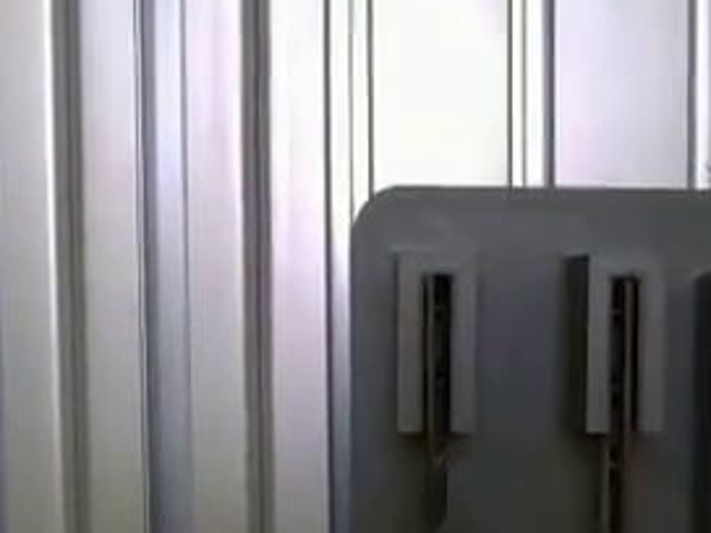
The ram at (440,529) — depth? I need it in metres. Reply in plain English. Approximately 0.211 m.
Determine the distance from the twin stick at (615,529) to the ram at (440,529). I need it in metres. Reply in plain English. Around 0.036 m, point to point.
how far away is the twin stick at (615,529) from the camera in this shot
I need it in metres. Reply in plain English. 0.206 m, roughly.
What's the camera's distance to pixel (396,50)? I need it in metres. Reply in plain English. Looks like 0.226 m.
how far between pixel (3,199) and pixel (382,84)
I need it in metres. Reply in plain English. Just about 0.084 m.
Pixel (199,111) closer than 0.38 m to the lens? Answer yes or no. Yes.
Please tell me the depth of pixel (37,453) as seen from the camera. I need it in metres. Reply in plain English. 0.224 m.
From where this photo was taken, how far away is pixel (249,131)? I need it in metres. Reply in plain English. Pixel (249,131) sits about 0.226 m away.
